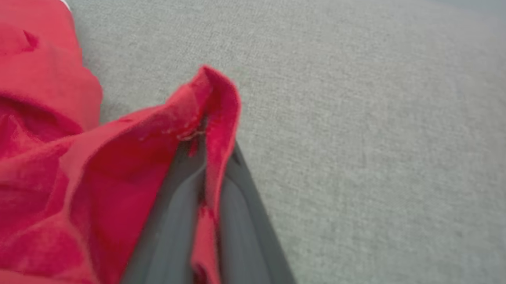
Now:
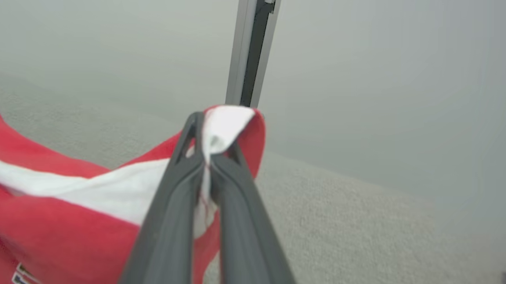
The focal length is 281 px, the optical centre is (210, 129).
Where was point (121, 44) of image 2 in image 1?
out of view
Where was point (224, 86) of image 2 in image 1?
out of view
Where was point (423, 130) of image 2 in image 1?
out of view
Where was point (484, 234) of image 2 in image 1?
out of view
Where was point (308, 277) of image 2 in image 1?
[341, 51]
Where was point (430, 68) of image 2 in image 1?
out of view
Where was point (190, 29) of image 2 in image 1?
out of view
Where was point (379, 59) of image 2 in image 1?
out of view
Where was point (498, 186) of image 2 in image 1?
out of view
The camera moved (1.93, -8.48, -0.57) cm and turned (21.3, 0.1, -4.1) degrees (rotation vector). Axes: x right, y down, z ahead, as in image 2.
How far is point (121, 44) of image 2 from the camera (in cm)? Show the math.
Same point in image 1: out of view, so can't triangulate
Estimated depth ≈ 72.1 cm
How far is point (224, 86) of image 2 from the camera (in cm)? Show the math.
Same point in image 1: out of view, so can't triangulate
Estimated depth ≈ 68.0 cm
